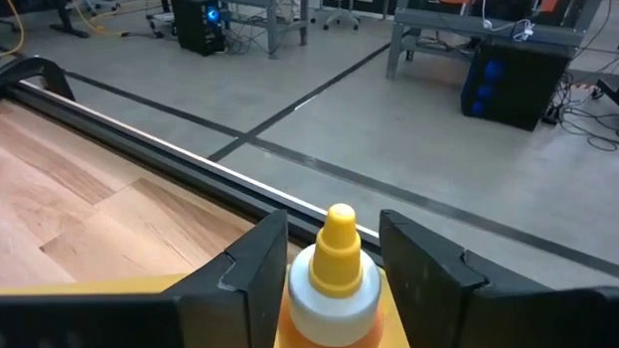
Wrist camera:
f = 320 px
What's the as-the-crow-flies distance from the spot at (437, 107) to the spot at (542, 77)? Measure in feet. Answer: 2.2 ft
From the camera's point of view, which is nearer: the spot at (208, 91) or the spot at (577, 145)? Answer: the spot at (577, 145)
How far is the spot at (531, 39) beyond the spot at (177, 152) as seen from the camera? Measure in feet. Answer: 5.7 ft
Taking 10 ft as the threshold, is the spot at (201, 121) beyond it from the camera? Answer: no
